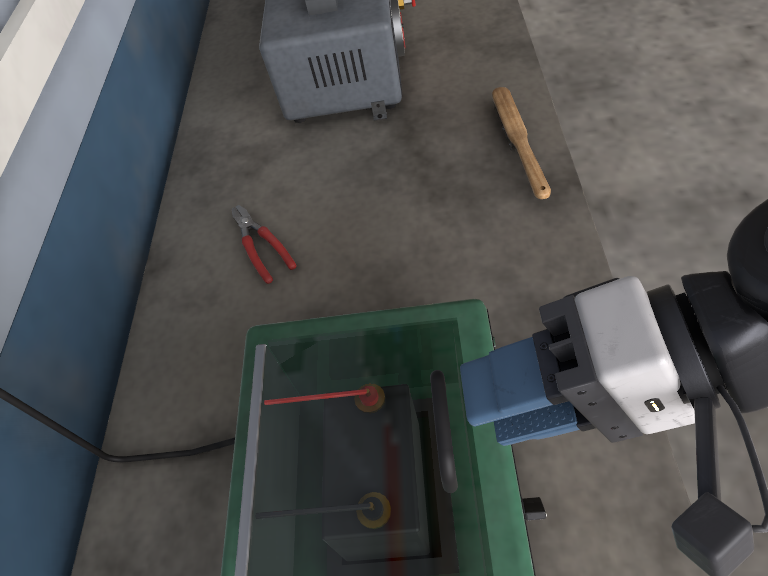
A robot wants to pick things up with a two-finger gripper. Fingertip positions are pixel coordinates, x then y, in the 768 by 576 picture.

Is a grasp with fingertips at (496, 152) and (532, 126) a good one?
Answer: Yes

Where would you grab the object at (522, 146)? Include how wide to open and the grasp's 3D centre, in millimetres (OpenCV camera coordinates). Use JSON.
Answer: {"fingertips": [[504, 153], [533, 147]], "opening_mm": 48, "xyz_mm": [219, -223, 937]}

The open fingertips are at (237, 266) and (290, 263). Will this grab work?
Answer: No

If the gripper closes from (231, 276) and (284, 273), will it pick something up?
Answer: No

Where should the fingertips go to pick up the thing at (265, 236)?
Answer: [[239, 253], [277, 231]]

